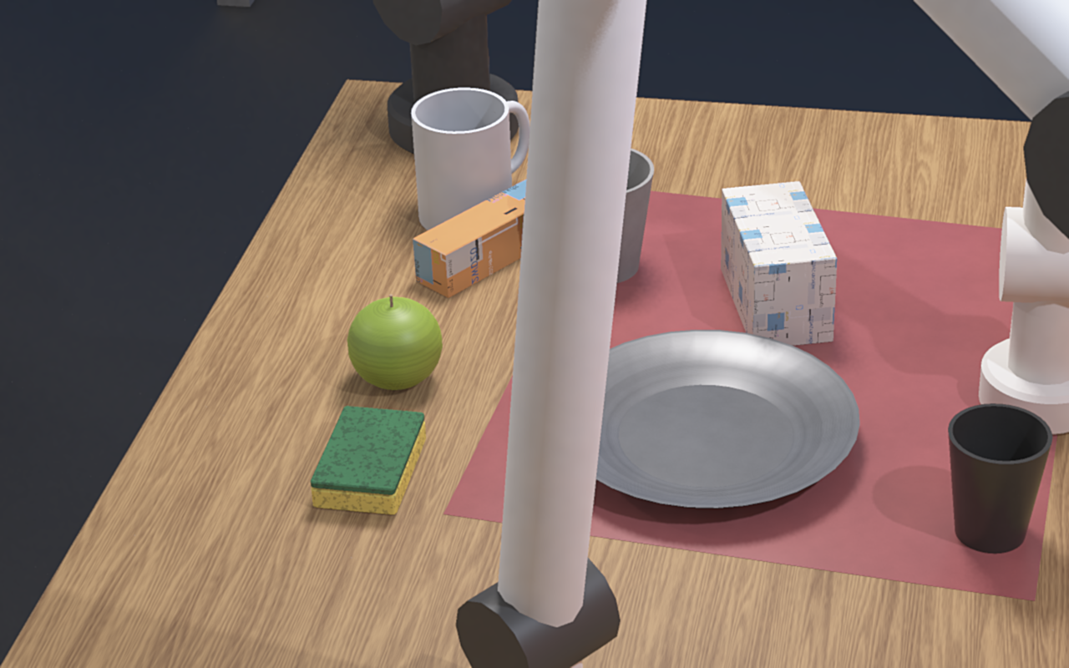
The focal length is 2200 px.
Give me the depth of the box at (778, 263).
a) 2.85 m b) 1.70 m
b
Which is further off, the plate at (721, 419) or point (522, 143)?
a) the plate at (721, 419) b) point (522, 143)
b
Figure out whether the sponge at (368, 460) or point (212, 58) is nearer the camera.
a) point (212, 58) b) the sponge at (368, 460)
b
Point (345, 53) or point (234, 392), farther from camera?
a) point (234, 392) b) point (345, 53)
b
Find the depth of the cup at (995, 473).
a) 1.47 m b) 2.20 m
a
